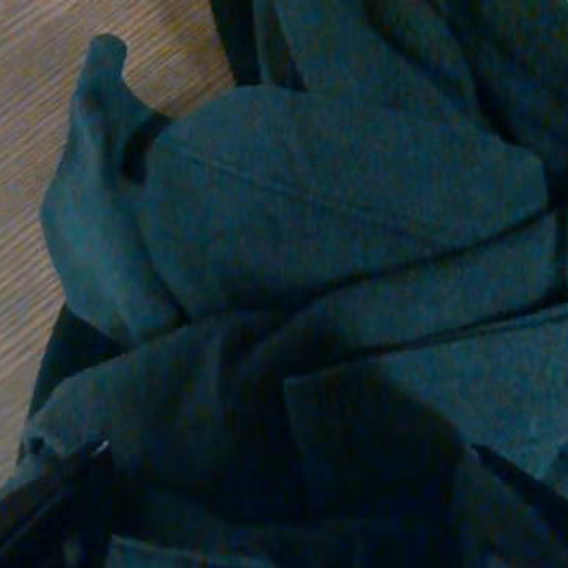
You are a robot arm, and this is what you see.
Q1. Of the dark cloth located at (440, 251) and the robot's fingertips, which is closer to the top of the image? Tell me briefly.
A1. The dark cloth located at (440, 251) is closer to the top edge than the robot's fingertips.

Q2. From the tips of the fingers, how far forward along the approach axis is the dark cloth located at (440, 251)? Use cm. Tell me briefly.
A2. Around 2.8 cm to go.

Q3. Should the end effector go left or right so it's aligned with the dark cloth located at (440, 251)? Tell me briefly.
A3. My answer: right.

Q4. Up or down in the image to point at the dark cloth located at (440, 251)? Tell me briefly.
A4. Up, in the camera frame.

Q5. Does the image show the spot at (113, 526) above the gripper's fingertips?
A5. No.

